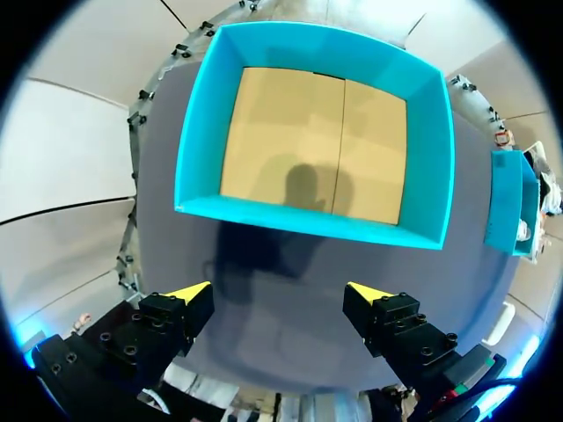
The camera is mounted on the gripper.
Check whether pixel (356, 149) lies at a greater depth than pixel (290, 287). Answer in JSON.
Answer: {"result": false}
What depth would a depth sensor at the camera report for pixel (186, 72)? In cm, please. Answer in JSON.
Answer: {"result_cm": 30.6}
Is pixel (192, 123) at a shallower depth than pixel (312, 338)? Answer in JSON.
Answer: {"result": true}
